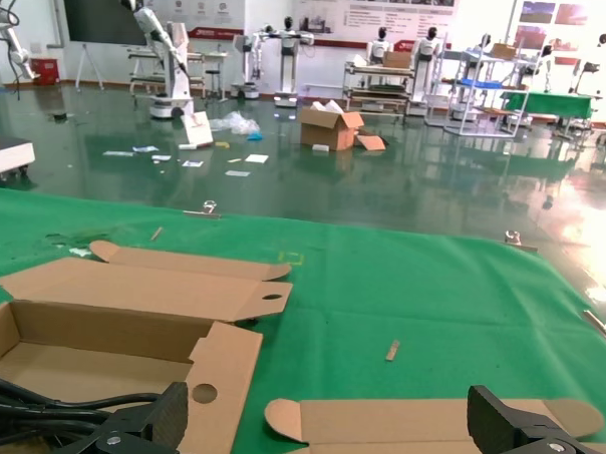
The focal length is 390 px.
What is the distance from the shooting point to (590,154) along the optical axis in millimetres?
4308

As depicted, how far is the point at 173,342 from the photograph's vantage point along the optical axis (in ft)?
1.321

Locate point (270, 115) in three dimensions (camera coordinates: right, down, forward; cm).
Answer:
(-42.1, -143.7, 507.3)

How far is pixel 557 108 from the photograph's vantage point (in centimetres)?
435.6

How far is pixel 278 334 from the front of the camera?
0.458 metres

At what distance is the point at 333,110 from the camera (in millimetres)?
3962

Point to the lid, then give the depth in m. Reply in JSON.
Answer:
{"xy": [422, 424], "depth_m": 0.349}

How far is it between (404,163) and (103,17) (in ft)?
14.788

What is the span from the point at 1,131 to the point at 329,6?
4.077 meters

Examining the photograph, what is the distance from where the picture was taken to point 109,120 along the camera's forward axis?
4373 millimetres

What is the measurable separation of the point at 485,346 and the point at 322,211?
2235 millimetres

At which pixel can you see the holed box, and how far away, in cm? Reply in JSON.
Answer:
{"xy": [222, 354], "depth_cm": 34.5}

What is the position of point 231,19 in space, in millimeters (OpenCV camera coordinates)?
(-961, -2782, 5228)

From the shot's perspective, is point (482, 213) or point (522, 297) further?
point (482, 213)

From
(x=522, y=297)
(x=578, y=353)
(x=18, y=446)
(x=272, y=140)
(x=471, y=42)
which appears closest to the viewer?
(x=18, y=446)

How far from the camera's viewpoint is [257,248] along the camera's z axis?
653 mm

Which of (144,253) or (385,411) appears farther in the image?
(144,253)

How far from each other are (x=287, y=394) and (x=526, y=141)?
16.831 feet

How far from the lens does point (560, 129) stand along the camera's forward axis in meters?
5.205
